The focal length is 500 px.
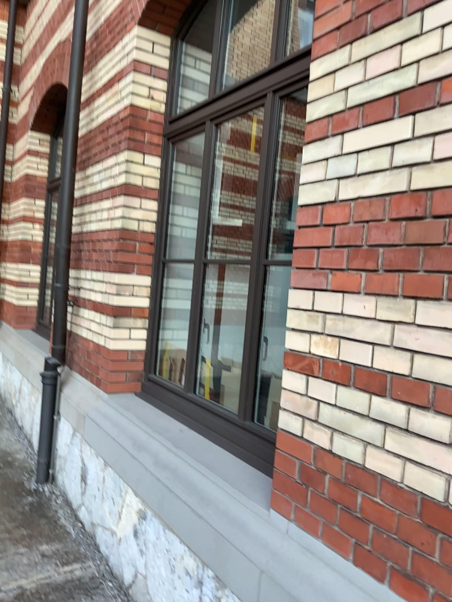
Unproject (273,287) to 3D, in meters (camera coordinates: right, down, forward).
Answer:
(0.22, -0.03, 2.29)

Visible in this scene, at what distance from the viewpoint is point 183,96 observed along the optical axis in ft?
11.0

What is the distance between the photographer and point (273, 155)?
7.52ft

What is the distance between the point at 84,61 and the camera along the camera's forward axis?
11.7 feet

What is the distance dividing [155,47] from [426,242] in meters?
2.62

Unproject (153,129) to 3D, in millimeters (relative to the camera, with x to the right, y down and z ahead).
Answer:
(-472, -1081, 3264)

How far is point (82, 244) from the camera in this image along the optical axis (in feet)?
11.8

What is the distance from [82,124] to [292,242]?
2577mm

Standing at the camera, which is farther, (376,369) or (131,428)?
(131,428)

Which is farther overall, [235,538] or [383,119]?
[235,538]

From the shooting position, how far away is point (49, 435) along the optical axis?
370 centimetres

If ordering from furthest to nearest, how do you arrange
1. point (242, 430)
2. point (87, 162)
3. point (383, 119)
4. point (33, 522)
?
point (87, 162), point (33, 522), point (242, 430), point (383, 119)

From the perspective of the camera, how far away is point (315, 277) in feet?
5.38

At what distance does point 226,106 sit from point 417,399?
1859 mm

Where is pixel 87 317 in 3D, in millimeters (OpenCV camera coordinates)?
(-969, 162, 3504)

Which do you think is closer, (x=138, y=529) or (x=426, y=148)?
(x=426, y=148)

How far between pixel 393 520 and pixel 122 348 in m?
2.27

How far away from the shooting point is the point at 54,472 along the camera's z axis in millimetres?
3795

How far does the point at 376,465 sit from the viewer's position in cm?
138

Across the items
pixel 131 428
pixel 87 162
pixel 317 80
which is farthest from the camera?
pixel 87 162

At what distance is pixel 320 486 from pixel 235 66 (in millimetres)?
2951

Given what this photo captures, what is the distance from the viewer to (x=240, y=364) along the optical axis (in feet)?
8.30

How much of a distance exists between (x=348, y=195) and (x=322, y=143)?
0.23 m
